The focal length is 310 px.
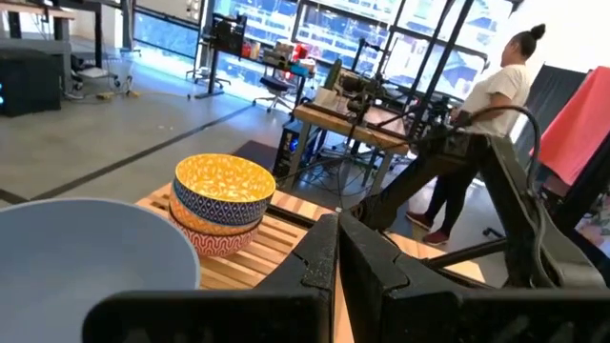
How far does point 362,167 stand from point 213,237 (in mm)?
3252

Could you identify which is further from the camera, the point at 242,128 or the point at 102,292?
the point at 242,128

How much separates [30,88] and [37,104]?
156mm

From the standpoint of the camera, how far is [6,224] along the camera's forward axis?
0.668ft

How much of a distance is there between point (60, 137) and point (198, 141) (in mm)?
1110

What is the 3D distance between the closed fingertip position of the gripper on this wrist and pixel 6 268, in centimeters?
23.7

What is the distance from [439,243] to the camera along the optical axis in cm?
274.7

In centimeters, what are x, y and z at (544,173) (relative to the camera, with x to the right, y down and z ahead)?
(248.6, -0.7, 320.7)

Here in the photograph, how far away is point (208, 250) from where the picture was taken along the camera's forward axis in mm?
371

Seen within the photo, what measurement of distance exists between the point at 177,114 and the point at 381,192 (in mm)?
3528

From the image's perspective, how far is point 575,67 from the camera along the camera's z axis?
3413 millimetres

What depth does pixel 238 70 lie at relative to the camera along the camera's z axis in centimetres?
488.7

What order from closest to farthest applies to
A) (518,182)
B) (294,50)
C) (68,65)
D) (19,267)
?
(19,267) → (518,182) → (68,65) → (294,50)

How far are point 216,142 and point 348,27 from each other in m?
2.675

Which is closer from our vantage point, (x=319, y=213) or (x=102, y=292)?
(x=102, y=292)

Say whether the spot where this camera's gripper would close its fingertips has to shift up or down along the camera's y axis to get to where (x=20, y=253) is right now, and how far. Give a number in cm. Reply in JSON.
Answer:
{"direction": "down", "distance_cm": 3.7}

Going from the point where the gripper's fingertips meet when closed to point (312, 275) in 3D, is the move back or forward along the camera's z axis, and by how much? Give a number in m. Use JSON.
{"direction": "back", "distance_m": 0.047}

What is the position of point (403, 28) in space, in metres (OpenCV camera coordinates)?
(1.361, -2.090, 4.372)

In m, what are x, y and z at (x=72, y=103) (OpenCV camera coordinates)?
(-2.440, -0.738, 3.160)

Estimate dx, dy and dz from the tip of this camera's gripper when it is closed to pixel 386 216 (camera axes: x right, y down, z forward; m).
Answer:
(0.166, 0.076, 0.584)

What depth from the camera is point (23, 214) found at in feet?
0.693

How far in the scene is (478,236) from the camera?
3022 millimetres

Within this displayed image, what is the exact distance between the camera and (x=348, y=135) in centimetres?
204.3

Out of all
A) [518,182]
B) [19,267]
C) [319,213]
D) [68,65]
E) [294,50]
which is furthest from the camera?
[294,50]

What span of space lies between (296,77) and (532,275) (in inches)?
182.60

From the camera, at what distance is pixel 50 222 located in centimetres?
22.8

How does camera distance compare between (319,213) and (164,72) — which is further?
(164,72)
